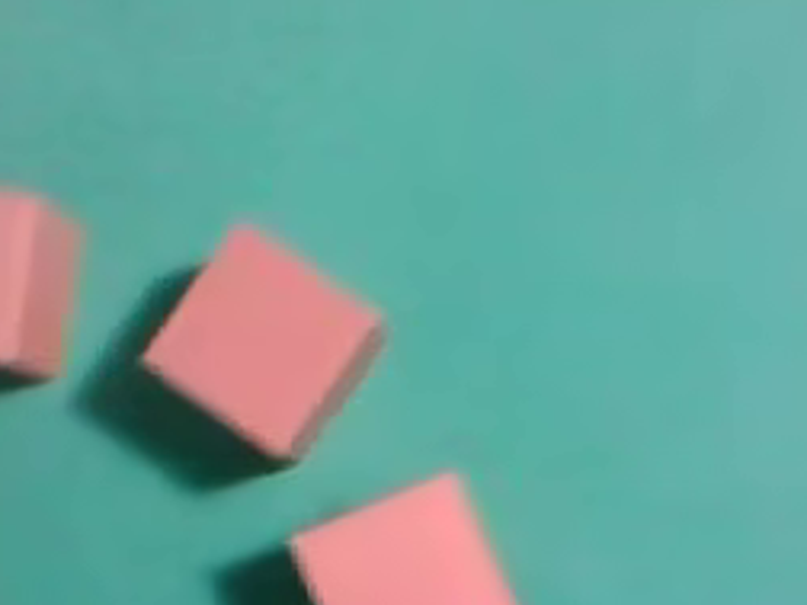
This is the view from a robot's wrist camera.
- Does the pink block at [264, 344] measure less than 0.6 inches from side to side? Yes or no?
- No.
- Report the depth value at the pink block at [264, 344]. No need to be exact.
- Its depth is about 11 inches.
